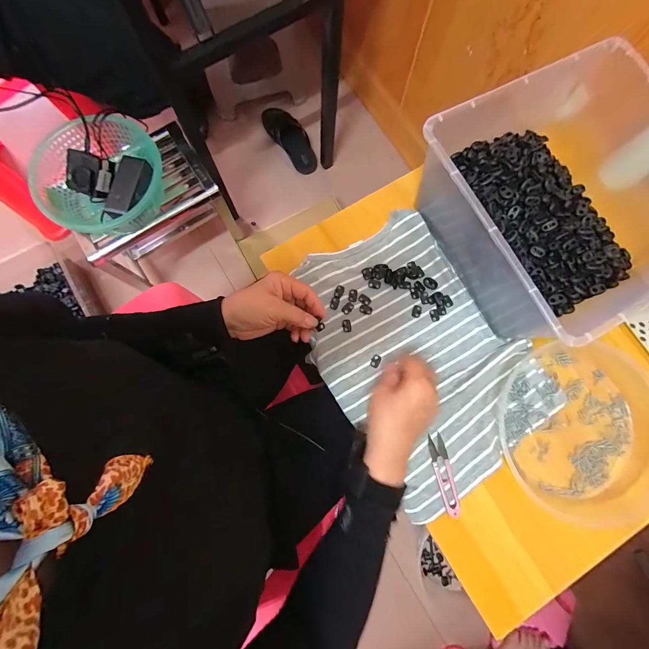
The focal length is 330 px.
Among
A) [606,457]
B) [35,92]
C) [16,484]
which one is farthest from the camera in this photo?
[35,92]

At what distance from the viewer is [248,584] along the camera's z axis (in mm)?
401

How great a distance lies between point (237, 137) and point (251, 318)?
98.8 centimetres

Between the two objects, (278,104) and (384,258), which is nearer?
(384,258)

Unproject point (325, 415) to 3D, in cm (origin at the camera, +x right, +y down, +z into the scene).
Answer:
(0.3, 14.9, 54.8)

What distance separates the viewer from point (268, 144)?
112.2 centimetres

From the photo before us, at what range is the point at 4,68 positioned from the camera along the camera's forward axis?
2.252 feet

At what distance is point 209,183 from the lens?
2.443 ft

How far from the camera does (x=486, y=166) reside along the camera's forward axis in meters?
0.453

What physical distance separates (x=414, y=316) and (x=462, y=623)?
2.889 ft

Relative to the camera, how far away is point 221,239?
1027mm

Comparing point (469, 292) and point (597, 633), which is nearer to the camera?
point (469, 292)

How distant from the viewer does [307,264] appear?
1.610 feet

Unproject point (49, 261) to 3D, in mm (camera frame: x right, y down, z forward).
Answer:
(-776, -178, 939)

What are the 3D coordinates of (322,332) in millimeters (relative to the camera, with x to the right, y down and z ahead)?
(-3, 12, 477)

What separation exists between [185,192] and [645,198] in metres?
0.818

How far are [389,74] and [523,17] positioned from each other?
441 mm

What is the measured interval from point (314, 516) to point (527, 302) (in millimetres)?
419

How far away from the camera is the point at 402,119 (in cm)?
97.9

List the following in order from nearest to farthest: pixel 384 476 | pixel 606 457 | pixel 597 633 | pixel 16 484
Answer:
pixel 16 484 → pixel 384 476 → pixel 606 457 → pixel 597 633

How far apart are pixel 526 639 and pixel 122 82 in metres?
1.573

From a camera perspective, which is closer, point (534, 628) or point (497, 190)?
point (497, 190)

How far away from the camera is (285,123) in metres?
1.064
